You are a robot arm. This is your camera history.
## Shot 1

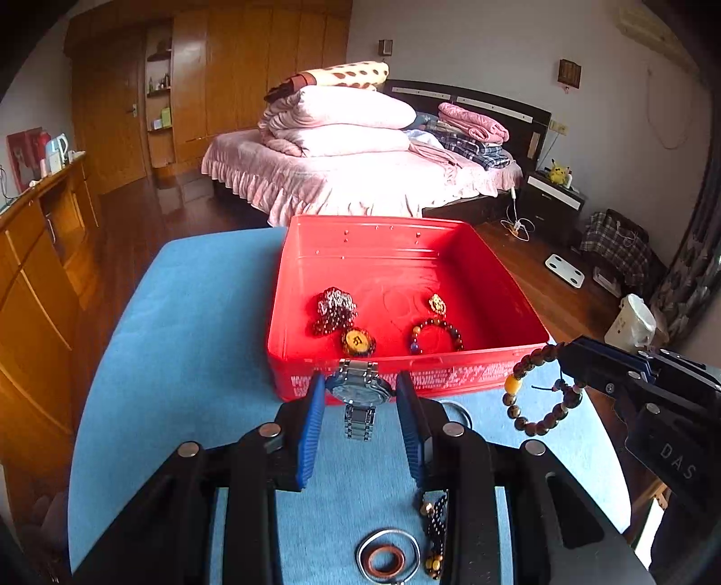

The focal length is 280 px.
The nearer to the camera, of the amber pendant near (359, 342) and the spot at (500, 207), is the amber pendant near (359, 342).
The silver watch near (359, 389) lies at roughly 11.8 centimetres from the camera.
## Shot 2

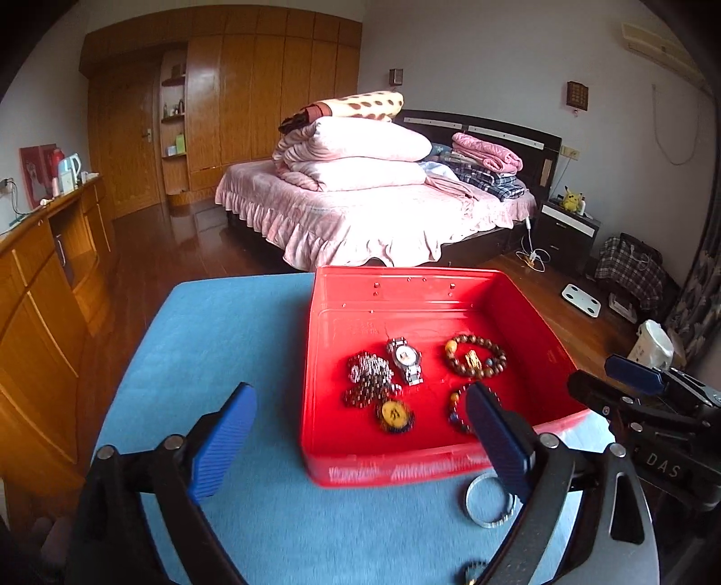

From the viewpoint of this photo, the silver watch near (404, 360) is 27.6 centimetres away.
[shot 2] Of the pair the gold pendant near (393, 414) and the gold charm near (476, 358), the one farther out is the gold charm.
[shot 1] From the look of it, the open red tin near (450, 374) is 21.5 centimetres from the camera.
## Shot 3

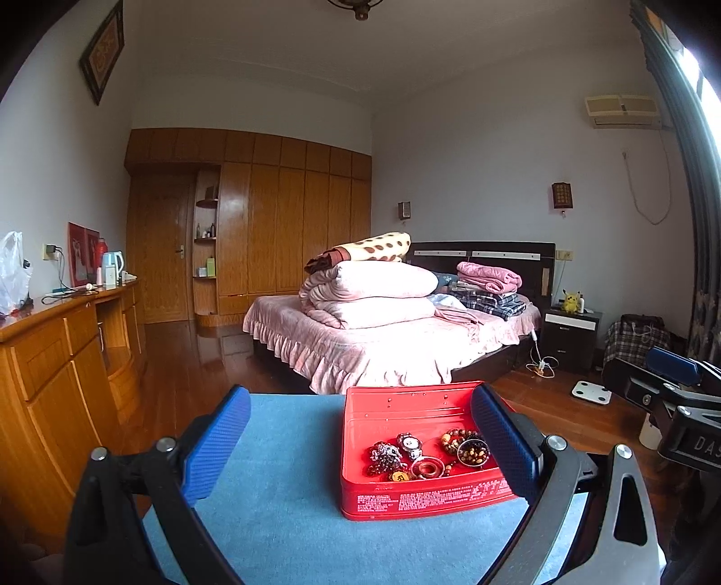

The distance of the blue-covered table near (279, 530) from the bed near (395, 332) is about 109.8 centimetres.
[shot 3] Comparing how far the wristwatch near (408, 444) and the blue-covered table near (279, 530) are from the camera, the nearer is the blue-covered table.
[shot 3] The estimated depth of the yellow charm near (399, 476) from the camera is 30.6 centimetres.
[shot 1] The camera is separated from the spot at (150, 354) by 23.8 centimetres.
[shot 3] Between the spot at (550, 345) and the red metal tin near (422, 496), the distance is 217.7 centimetres.
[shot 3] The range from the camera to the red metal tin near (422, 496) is 23.3 centimetres.
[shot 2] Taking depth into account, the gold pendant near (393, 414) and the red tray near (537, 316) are 19.3 centimetres apart.
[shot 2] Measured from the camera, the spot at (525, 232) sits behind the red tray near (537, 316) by 155.8 centimetres.
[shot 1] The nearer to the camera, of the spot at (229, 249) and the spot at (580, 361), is the spot at (580, 361).
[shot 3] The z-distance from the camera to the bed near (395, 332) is 127.6 centimetres.
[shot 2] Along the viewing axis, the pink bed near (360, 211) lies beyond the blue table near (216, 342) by 62.2 centimetres.
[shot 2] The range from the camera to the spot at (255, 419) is 22.8 centimetres.
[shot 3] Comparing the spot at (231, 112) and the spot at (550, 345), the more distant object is the spot at (231, 112).
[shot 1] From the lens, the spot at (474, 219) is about 165.3 centimetres away.
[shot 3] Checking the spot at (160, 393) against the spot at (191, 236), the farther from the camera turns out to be the spot at (191, 236).
